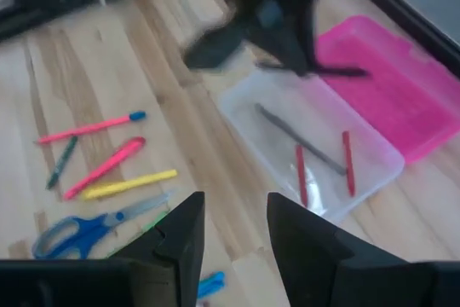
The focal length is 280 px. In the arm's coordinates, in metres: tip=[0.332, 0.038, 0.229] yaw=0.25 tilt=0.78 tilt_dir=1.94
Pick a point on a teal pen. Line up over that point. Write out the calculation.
Teal pen: pixel (60, 165)
Spot straight below the gripper: (243, 252)
Gap right in the image ≈ -0.263 m
Gap up in the image ≈ 0.124 m
Image right, in the arm's axes = (cos(yaw), sin(yaw)) = (cos(0.25), sin(0.25)) = (0.969, 0.247)
Image up, in the arm's axes = (-sin(yaw), cos(yaw)) = (-0.247, 0.969)
Move = gap right * image right + gap up * image up = -0.263 * (0.969, 0.247) + 0.124 * (-0.247, 0.969) = (-0.285, 0.055) m
Target = tip + move = (0.332, 0.038) + (-0.285, 0.055) = (0.047, 0.093) m
Distance to move = sqrt((-0.285)^2 + 0.055^2) = 0.290 m
Lined up before moving (within 0.02 m)? 0.290 >= 0.02, so no
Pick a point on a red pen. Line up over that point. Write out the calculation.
Red pen: pixel (130, 147)
Spot straight below the gripper: (243, 252)
Gap right in the image ≈ -0.154 m
Gap up in the image ≈ 0.144 m
Image right, in the arm's axes = (cos(yaw), sin(yaw)) = (cos(0.25), sin(0.25)) = (0.969, 0.247)
Image up, in the arm's axes = (-sin(yaw), cos(yaw)) = (-0.247, 0.969)
Move = gap right * image right + gap up * image up = -0.154 * (0.969, 0.247) + 0.144 * (-0.247, 0.969) = (-0.185, 0.101) m
Target = tip + move = (0.332, 0.038) + (-0.185, 0.101) = (0.147, 0.139) m
Distance to move = sqrt((-0.185)^2 + 0.101^2) = 0.211 m
Lined up before moving (within 0.02 m)? 0.211 >= 0.02, so no
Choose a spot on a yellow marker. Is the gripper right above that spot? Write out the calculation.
Yellow marker: pixel (104, 190)
Spot straight below the gripper: (243, 252)
Gap right in the image ≈ -0.185 m
Gap up in the image ≈ 0.081 m
Image right, in the arm's axes = (cos(yaw), sin(yaw)) = (cos(0.25), sin(0.25)) = (0.969, 0.247)
Image up, in the arm's axes = (-sin(yaw), cos(yaw)) = (-0.247, 0.969)
Move = gap right * image right + gap up * image up = -0.185 * (0.969, 0.247) + 0.081 * (-0.247, 0.969) = (-0.199, 0.033) m
Target = tip + move = (0.332, 0.038) + (-0.199, 0.033) = (0.133, 0.071) m
Distance to move = sqrt((-0.199)^2 + 0.033^2) = 0.202 m
Lined up (within 0.02 m)? 0.202 >= 0.02, so no
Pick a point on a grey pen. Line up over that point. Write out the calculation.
Grey pen: pixel (273, 118)
Spot straight below the gripper: (243, 252)
Gap right in the image ≈ 0.051 m
Gap up in the image ≈ 0.182 m
Image right, in the arm's axes = (cos(yaw), sin(yaw)) = (cos(0.25), sin(0.25)) = (0.969, 0.247)
Image up, in the arm's axes = (-sin(yaw), cos(yaw)) = (-0.247, 0.969)
Move = gap right * image right + gap up * image up = 0.051 * (0.969, 0.247) + 0.182 * (-0.247, 0.969) = (0.004, 0.189) m
Target = tip + move = (0.332, 0.038) + (0.004, 0.189) = (0.336, 0.227) m
Distance to move = sqrt(0.004^2 + 0.189^2) = 0.189 m
Lined up before moving (within 0.02 m)? 0.189 >= 0.02, so no
